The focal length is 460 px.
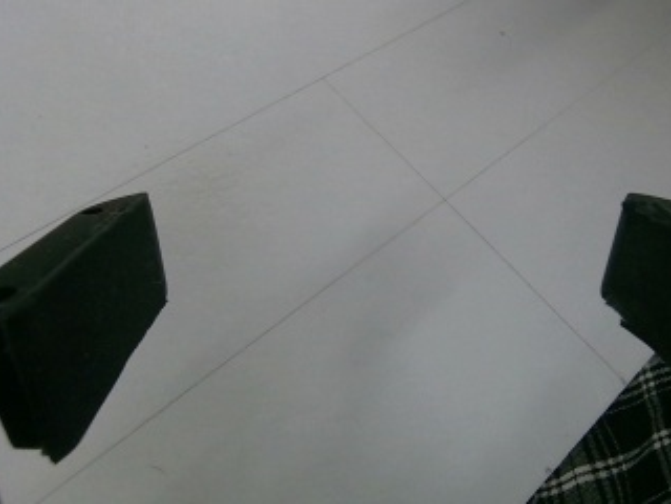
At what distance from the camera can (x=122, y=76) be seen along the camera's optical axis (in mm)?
232

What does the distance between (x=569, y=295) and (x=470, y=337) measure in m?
0.051

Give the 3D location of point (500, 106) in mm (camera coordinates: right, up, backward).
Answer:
(88, 78, -239)

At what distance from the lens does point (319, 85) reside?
0.237 meters

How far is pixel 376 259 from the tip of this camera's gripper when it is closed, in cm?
9.1

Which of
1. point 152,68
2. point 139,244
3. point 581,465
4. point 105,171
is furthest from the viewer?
point 152,68

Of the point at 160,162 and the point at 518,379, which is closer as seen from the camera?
the point at 518,379

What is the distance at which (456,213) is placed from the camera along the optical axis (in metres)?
0.210

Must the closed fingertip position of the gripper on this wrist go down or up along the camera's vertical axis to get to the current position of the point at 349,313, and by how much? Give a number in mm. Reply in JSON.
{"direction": "down", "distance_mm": 30}

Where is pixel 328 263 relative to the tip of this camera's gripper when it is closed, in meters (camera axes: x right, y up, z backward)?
(-0.012, -0.009, -0.088)

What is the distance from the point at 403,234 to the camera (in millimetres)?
203

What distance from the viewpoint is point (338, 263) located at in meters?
0.196

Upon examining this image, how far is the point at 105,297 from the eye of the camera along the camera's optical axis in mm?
80

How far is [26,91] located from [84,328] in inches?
8.10

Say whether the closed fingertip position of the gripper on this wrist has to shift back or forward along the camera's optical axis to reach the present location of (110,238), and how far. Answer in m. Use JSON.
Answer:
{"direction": "back", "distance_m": 0.027}

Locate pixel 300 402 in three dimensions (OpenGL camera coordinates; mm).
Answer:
(-13, -56, -171)

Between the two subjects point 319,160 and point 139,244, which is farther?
point 319,160

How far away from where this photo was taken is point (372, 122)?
22.9 cm

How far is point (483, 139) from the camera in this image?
0.750 ft

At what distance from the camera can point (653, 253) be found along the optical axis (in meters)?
0.073

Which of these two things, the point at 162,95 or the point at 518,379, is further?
the point at 162,95

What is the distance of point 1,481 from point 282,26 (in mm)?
240

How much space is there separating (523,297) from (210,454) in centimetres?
13.9

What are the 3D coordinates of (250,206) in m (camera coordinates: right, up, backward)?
(-0.038, 0.020, -0.205)

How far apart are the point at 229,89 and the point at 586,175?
185 mm

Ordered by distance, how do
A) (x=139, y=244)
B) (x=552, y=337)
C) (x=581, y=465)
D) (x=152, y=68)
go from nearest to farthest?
(x=139, y=244) → (x=581, y=465) → (x=552, y=337) → (x=152, y=68)

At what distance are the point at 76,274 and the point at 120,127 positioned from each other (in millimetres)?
171
